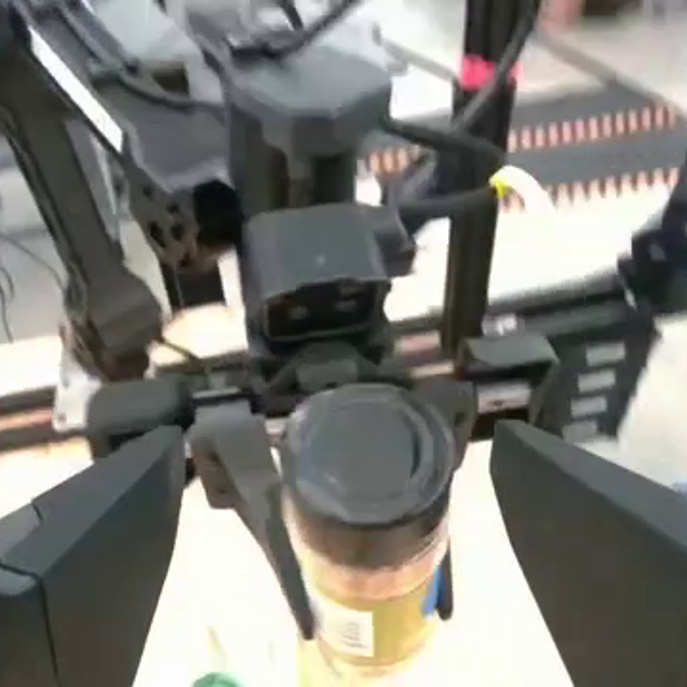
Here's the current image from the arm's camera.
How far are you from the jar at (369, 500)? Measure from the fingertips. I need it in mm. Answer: 36 millimetres.
